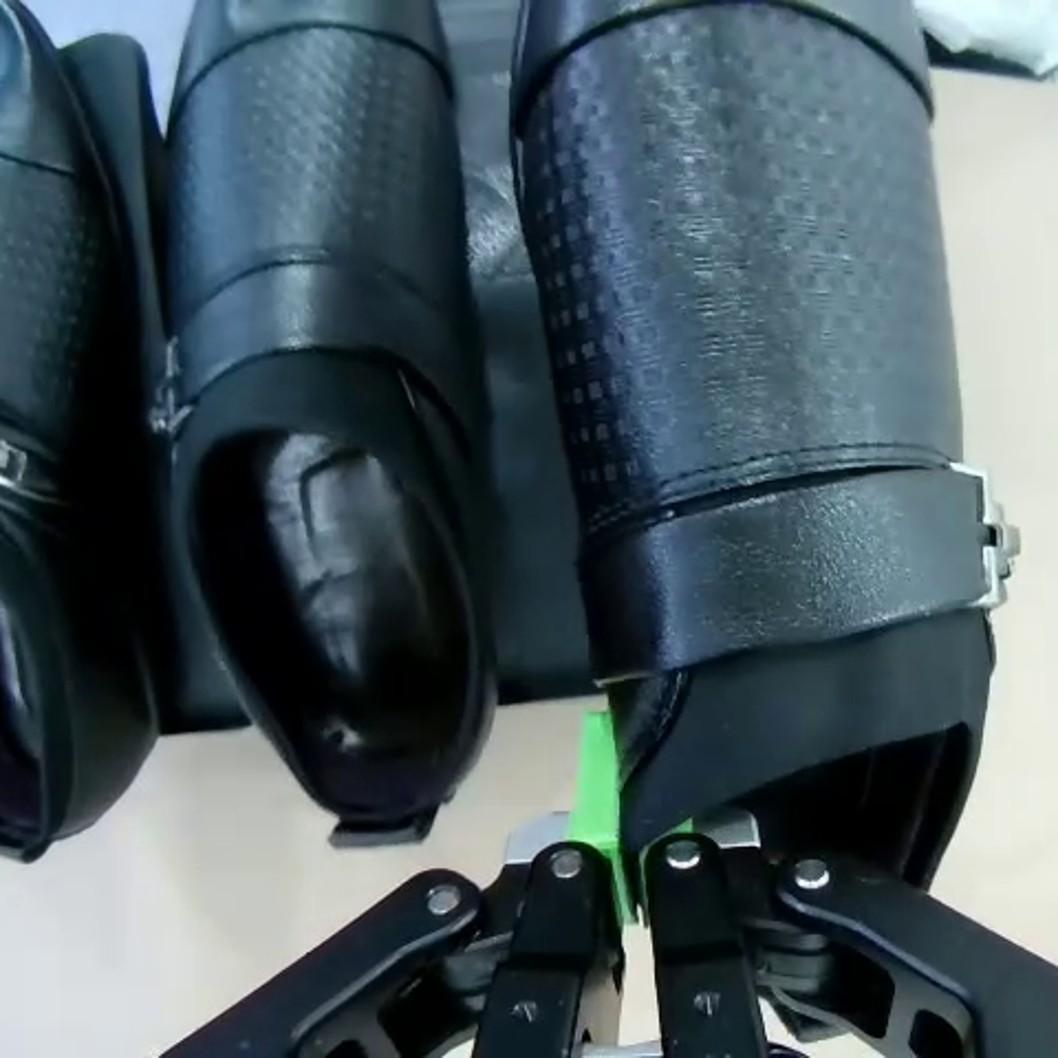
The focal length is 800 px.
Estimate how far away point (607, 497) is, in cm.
11.1
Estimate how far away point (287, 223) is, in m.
0.16
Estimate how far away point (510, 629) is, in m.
0.27
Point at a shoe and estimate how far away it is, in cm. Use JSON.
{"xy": [322, 408], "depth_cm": 15.0}
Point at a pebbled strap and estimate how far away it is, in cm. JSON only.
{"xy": [867, 552], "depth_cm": 9.8}
